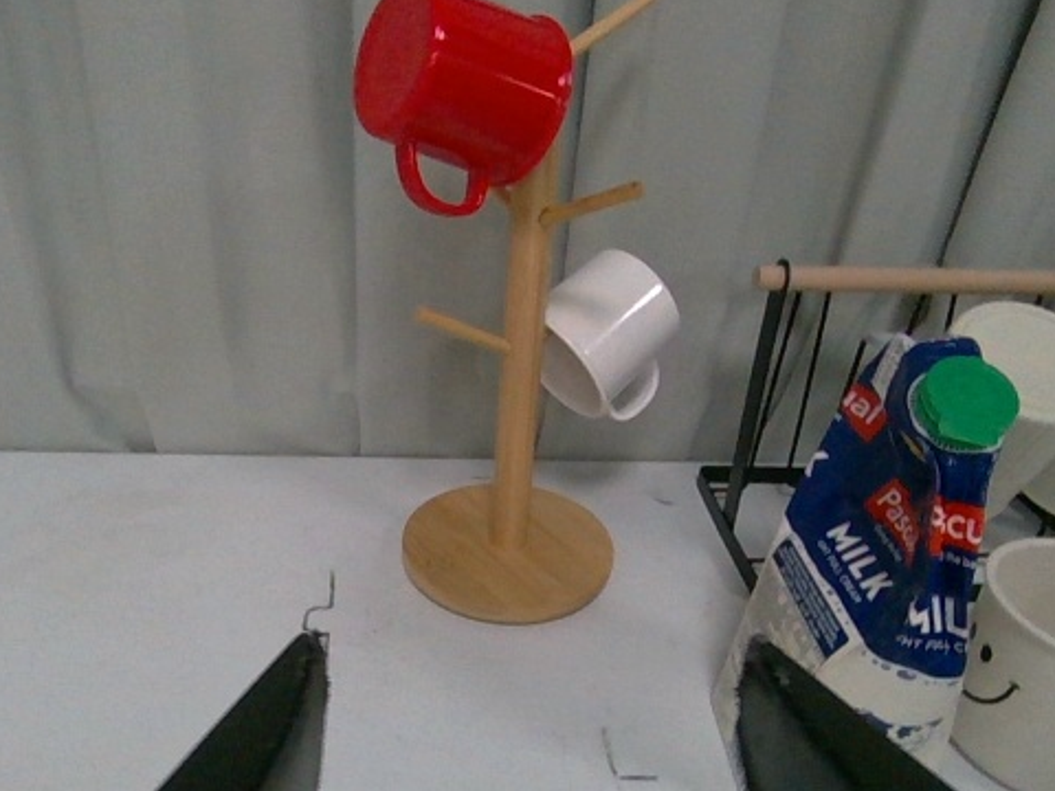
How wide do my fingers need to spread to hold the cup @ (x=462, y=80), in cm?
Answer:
Side to side, the width of the cup @ (x=462, y=80) is about 8.9 cm.
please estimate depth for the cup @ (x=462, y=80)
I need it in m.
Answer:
Relative to the camera, the cup @ (x=462, y=80) sits at a depth of 0.344 m.
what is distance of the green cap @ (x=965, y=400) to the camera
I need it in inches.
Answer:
The green cap @ (x=965, y=400) is at a depth of 11.2 in.
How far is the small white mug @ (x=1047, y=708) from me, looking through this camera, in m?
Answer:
The distance from the camera to the small white mug @ (x=1047, y=708) is 0.362 m.
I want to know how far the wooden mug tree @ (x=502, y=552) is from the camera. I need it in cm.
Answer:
The camera is separated from the wooden mug tree @ (x=502, y=552) by 51.4 cm.
